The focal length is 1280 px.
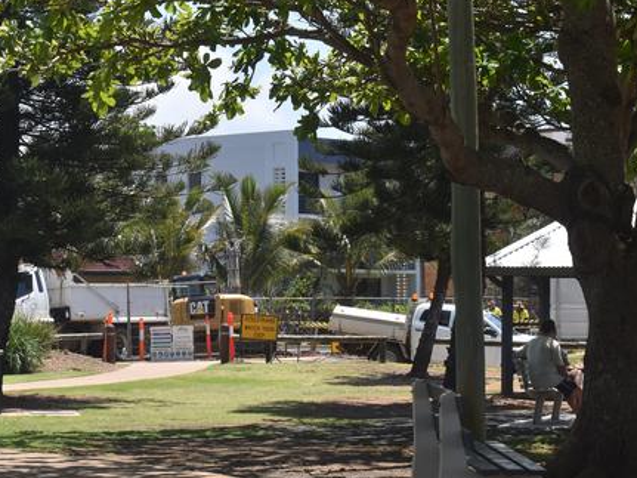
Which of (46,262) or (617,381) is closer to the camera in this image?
(617,381)

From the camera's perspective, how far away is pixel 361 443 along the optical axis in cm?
1473

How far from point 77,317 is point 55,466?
81.5 feet

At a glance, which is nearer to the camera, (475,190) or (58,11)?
(475,190)

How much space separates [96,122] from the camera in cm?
2112

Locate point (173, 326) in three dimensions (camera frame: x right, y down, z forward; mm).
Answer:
(-4022, 2421, 35461)

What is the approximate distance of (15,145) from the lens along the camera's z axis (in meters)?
21.0

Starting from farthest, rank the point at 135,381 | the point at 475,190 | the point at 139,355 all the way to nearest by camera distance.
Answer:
the point at 139,355, the point at 135,381, the point at 475,190

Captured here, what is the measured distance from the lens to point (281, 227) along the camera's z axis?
50.0 meters

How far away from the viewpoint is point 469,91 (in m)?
8.98

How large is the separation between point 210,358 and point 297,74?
20.7m

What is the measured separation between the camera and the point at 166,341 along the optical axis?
113 ft

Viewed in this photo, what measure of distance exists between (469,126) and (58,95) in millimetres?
12755

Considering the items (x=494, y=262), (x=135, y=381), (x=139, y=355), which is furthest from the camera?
(x=139, y=355)

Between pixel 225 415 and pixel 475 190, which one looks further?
pixel 225 415

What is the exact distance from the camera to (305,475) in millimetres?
11467

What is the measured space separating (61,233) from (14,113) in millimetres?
2139

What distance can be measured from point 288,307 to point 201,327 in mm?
7209

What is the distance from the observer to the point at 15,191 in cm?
2067

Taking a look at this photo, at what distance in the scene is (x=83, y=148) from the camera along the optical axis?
21.0m

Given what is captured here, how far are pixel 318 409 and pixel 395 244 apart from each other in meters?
7.69

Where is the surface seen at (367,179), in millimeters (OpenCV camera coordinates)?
(1048, -1271, 27497)

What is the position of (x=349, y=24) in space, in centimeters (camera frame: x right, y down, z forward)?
(36, -251, 1495)
